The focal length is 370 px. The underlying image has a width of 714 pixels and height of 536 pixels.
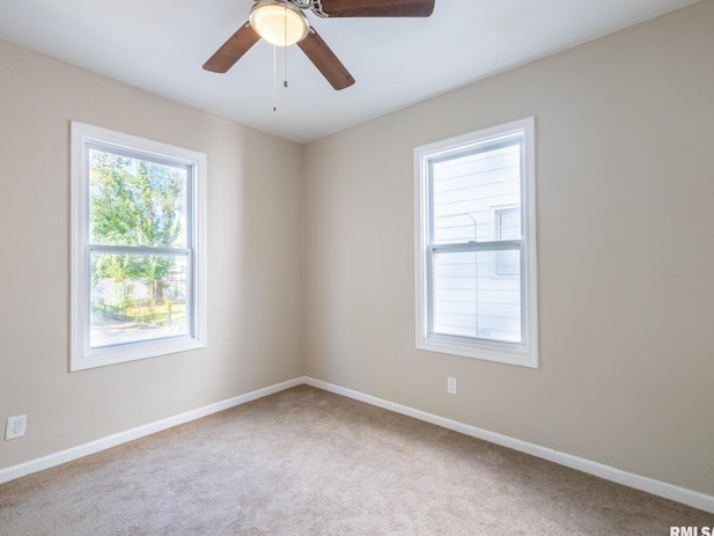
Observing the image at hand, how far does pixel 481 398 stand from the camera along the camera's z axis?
2.71 meters

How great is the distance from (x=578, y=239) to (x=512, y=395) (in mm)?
1140

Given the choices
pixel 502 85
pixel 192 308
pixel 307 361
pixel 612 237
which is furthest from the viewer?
pixel 307 361

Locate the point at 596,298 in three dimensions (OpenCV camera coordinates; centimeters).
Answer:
(145, 18, 223)

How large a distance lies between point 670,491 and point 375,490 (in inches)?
62.5

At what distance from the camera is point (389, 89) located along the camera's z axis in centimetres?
283

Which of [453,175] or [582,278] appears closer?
[582,278]

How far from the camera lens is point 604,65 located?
86.8 inches

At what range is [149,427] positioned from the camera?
9.17 feet

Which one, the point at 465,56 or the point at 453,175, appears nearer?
the point at 465,56

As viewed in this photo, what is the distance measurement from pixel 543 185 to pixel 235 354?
2909 mm

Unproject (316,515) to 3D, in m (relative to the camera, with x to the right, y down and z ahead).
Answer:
(-0.21, 1.27, 1.88)

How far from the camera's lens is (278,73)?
102 inches

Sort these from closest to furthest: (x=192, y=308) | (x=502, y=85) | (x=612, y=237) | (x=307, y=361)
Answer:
(x=612, y=237) → (x=502, y=85) → (x=192, y=308) → (x=307, y=361)

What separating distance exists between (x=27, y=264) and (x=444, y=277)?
2.87 m

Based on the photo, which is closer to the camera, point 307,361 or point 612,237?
point 612,237

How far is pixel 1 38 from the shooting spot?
2.17 metres

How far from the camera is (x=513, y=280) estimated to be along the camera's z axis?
8.61 ft

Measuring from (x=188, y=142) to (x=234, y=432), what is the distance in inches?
94.0

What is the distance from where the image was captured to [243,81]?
267 centimetres

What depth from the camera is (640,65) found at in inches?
82.2

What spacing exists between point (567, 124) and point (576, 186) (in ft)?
1.34

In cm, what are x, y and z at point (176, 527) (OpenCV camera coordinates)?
(-89, 127, 179)
